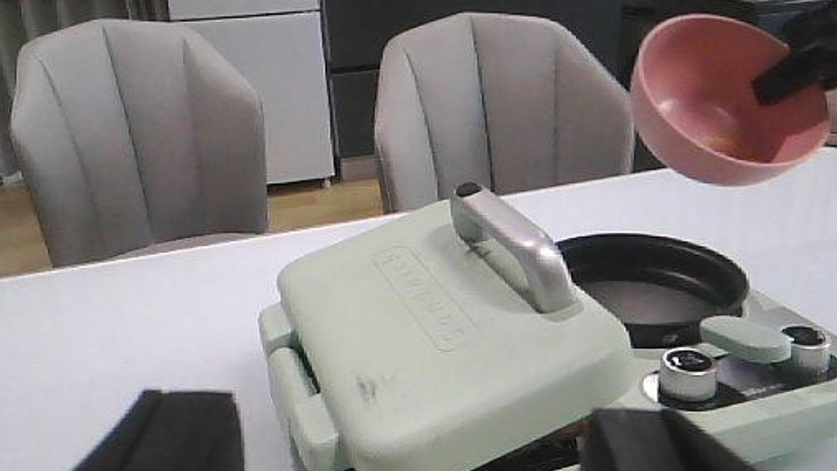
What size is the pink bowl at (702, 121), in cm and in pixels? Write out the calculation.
Physical size ≈ 12.9 cm
Edges: (633, 79), (828, 128)
Size in the image = √((828 − 633)² + (128 − 79)²) = 201 px
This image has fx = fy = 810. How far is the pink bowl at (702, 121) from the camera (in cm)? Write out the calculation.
Depth = focal length × physical size / size in the image = 810 × 12.9 / 201 = 52.0 cm
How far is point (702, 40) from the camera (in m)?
0.56
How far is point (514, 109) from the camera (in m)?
1.49
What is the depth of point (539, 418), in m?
0.42
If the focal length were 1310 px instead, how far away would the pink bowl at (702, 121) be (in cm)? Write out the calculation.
Depth = focal length × physical size / size in the image = 1310 × 12.9 / 201 = 84.1 cm
